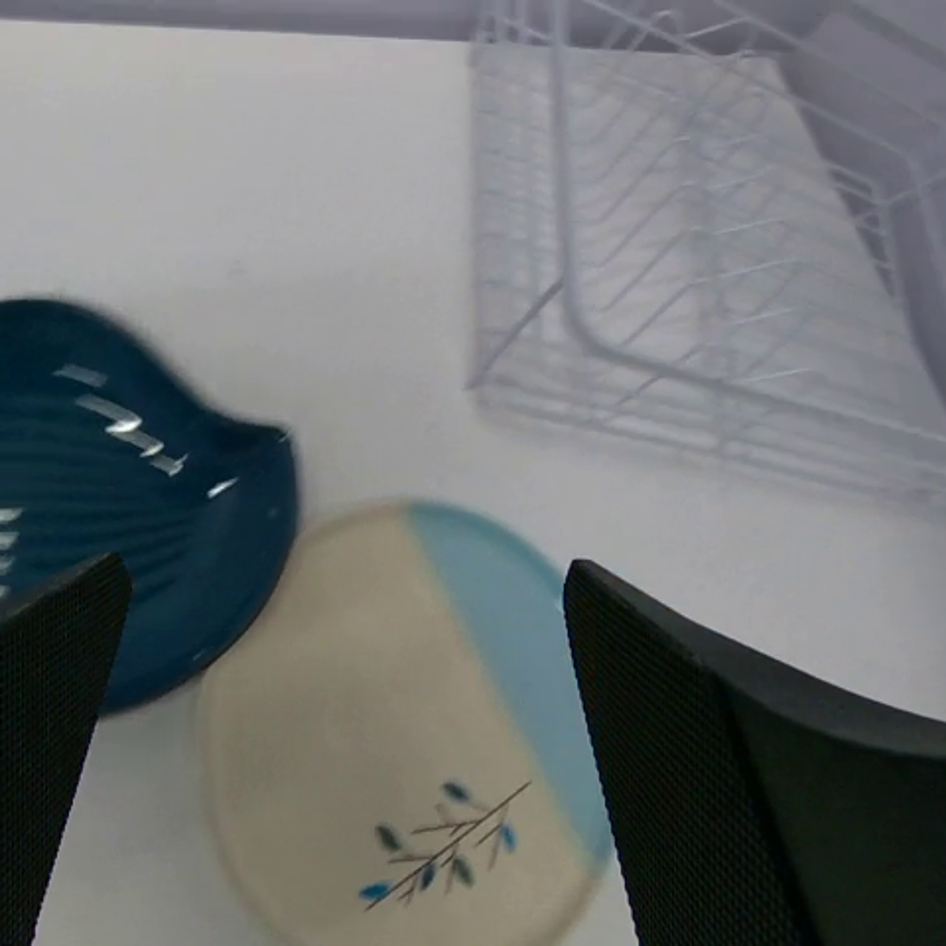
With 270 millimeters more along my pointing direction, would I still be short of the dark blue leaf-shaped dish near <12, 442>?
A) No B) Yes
A) No
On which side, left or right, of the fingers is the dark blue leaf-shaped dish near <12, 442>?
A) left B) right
A) left
